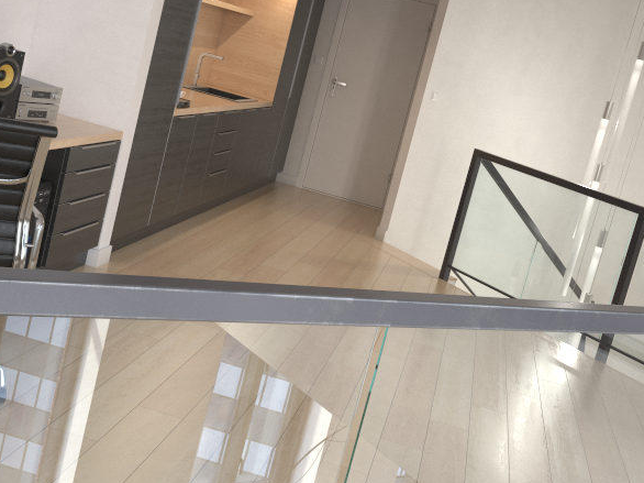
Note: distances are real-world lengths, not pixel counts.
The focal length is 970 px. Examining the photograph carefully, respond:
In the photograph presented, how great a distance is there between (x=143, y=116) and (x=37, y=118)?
74 centimetres

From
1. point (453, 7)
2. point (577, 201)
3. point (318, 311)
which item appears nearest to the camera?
point (318, 311)

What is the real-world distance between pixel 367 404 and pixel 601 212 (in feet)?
15.6

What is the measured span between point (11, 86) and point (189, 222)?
253cm

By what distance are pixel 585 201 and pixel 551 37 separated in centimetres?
271

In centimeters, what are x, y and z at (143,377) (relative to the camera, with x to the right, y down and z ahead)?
(-26, 20, 145)

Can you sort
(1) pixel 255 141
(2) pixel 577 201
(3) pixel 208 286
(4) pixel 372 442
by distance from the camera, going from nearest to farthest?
(3) pixel 208 286 < (4) pixel 372 442 < (2) pixel 577 201 < (1) pixel 255 141

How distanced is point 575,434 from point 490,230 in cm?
486

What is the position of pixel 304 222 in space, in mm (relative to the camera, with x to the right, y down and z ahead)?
(-137, -155, 8044)

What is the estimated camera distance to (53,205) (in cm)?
467

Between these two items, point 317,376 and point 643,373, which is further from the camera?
point 643,373

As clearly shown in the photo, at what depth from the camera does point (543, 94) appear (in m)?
8.61

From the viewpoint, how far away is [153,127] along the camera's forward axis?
5635mm

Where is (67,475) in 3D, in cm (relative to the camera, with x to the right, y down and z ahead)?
(-36, 33, 143)

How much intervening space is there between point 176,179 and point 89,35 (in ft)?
4.63

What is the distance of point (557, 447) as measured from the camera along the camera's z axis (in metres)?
2.09

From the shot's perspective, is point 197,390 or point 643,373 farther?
point 643,373

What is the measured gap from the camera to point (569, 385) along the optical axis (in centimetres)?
205

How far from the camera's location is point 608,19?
8.79 m

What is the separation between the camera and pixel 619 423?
2197 mm

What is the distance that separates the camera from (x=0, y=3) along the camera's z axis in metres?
4.81

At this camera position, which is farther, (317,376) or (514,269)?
(514,269)

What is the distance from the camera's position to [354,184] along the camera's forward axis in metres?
9.68
